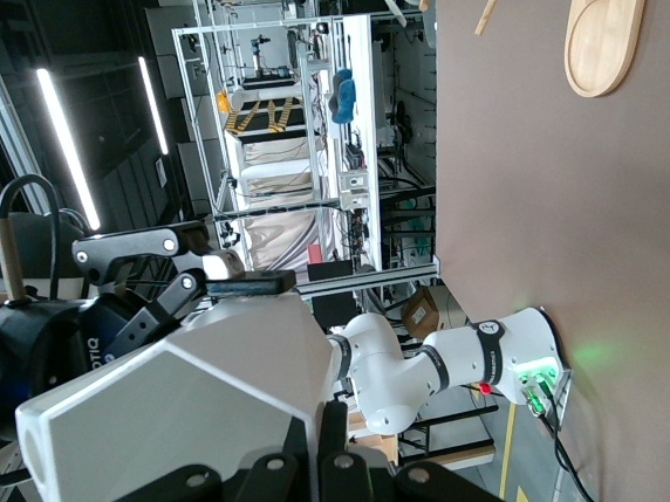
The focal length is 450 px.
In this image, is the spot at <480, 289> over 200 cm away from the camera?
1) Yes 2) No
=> 2
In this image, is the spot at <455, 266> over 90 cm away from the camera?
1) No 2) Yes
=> 2
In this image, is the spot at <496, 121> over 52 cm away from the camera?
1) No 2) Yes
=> 2
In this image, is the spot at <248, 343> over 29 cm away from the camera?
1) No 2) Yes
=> 1
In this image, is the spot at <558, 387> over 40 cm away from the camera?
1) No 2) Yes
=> 2
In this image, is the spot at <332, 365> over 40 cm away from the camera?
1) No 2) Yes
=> 1
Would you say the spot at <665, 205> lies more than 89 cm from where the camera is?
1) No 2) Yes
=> 1
